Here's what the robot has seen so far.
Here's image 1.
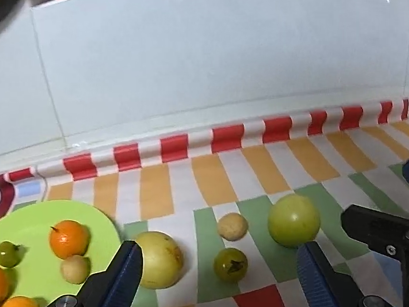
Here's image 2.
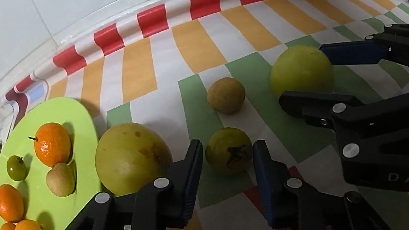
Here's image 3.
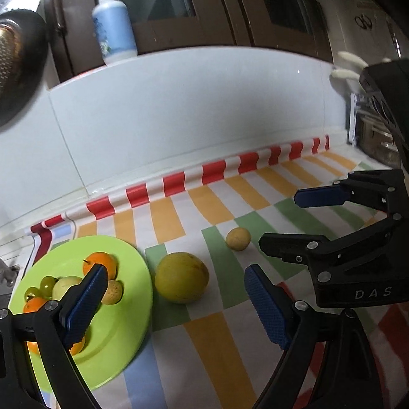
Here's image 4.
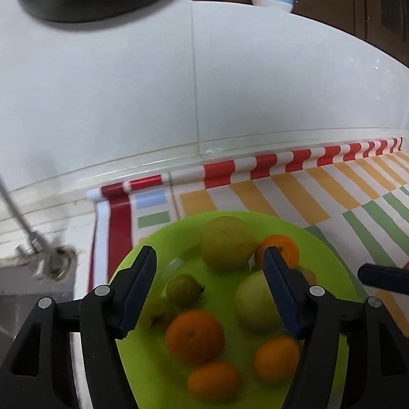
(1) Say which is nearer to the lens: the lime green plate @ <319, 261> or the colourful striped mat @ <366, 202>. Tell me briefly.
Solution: The lime green plate is closest.
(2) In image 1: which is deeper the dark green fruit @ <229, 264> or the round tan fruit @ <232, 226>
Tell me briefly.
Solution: It's the round tan fruit.
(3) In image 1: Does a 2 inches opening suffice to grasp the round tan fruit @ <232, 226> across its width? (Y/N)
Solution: Y.
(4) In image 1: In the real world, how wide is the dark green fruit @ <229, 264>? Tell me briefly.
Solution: My estimate is 1.1 inches.
